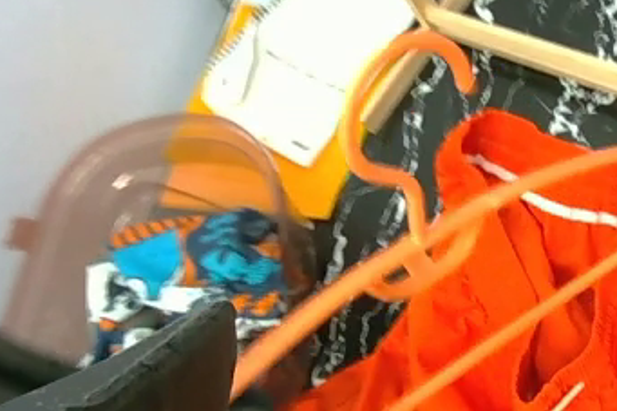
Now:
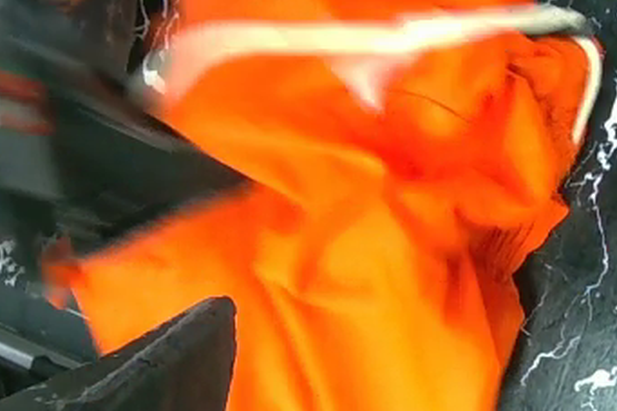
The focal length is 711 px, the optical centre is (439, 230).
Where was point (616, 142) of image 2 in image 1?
out of view
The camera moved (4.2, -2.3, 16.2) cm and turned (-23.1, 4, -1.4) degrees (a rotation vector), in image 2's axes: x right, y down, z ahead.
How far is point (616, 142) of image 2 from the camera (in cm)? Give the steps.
Same point in image 1: out of view, so can't triangulate
Estimated depth: about 39.3 cm
